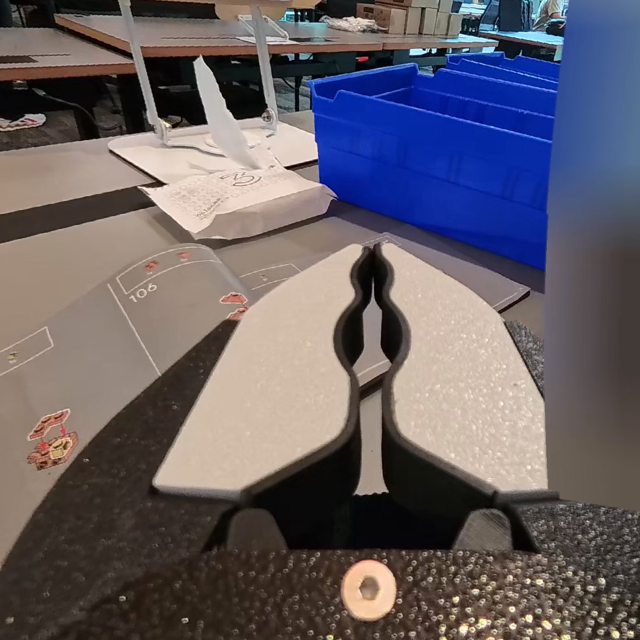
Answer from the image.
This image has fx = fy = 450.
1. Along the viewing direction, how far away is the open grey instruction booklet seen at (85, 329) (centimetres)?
24.1
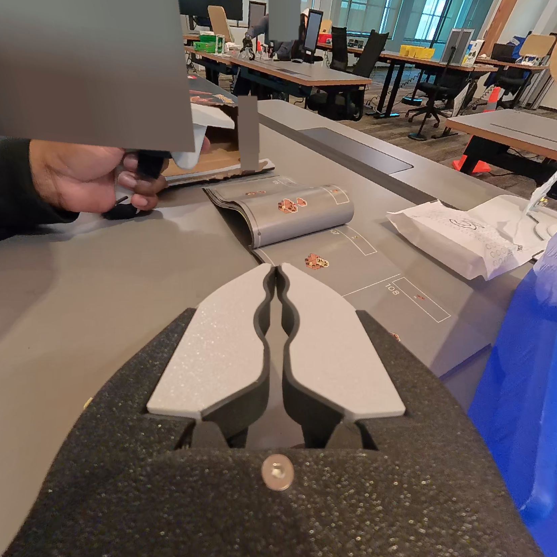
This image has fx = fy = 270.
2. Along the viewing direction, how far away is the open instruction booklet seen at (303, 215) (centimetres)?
28.6
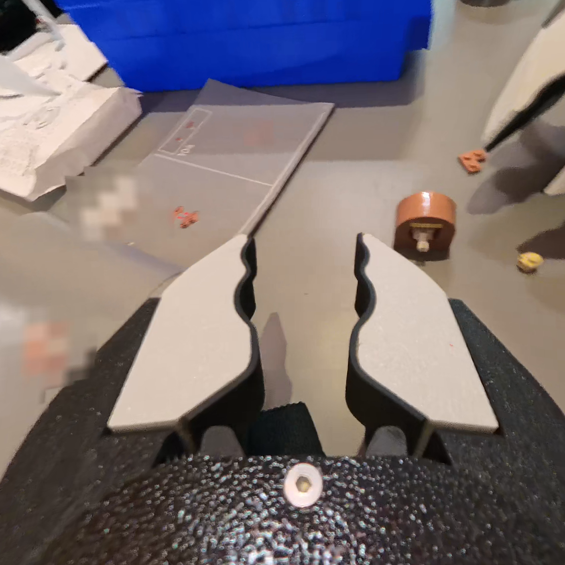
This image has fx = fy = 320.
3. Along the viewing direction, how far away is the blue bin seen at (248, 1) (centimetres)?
22.3
